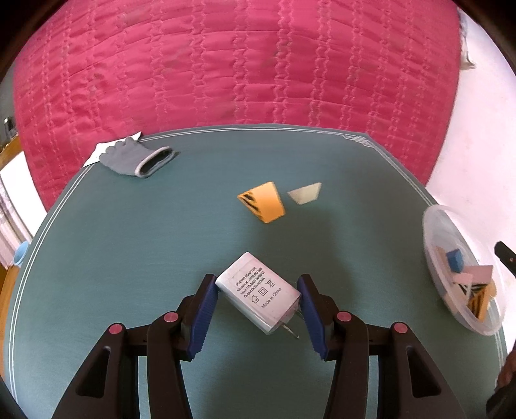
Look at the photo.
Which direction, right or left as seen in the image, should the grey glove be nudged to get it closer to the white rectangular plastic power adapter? Right.
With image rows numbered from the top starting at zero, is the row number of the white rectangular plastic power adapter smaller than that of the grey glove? No.
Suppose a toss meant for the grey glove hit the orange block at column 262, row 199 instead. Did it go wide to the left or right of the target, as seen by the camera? Right.
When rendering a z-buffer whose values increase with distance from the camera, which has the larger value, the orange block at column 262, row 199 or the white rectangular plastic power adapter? The orange block.
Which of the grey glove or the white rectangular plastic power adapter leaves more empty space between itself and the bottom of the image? The grey glove.
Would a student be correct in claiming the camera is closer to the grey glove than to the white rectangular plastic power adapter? No.
